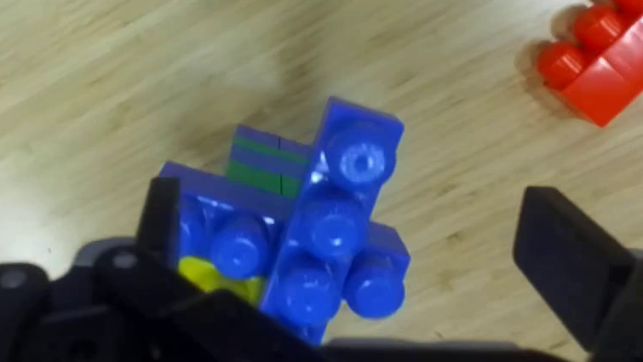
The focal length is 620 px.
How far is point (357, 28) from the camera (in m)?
0.435
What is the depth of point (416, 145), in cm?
45.1
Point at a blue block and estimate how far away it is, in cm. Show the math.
Pixel: (235, 215)
Edges: (205, 259), (228, 180)
Apparent size = √((228 − 205)² + (259 − 180)²) = 82 px
Real size ≈ 4.0 cm
Distance from the camera = focal length × real size / apparent size = 620 × 4.0 / 82 = 30.2 cm
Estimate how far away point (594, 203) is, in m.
0.452
